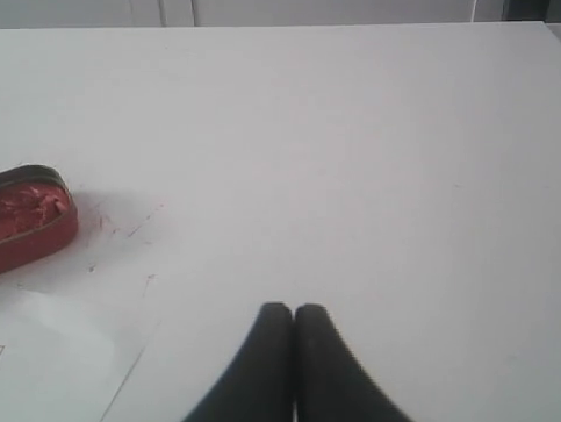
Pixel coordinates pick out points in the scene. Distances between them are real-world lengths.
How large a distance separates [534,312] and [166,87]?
0.383 metres

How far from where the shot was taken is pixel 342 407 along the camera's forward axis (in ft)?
0.246

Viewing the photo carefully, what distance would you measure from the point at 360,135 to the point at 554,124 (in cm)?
15.9

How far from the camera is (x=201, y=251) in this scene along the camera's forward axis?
0.366 metres

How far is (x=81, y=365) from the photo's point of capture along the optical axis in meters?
0.302

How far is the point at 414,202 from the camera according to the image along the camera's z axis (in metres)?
0.395

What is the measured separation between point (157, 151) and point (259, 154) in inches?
3.27

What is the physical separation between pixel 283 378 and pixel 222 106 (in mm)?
443

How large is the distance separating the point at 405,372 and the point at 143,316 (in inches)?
5.75

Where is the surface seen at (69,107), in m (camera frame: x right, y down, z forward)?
(-0.193, -0.094, 0.525)

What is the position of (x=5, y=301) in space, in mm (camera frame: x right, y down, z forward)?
(-160, 53, 340)

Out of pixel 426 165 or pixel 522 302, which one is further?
pixel 426 165

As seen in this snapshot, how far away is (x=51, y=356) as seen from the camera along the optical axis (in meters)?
0.308

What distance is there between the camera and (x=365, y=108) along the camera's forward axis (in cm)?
50.3

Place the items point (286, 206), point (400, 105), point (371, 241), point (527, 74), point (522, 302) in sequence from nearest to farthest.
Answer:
point (522, 302) < point (371, 241) < point (286, 206) < point (400, 105) < point (527, 74)

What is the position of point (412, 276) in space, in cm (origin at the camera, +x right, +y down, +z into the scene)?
(7.9, 3.9, 34.1)

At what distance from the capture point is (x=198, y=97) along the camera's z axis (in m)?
0.532

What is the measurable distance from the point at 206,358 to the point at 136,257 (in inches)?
3.75

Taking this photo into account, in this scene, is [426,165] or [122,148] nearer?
[426,165]

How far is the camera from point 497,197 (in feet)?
1.302

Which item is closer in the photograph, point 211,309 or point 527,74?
point 211,309

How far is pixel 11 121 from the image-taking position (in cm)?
50.8

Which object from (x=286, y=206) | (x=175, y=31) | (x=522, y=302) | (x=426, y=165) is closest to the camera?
(x=522, y=302)
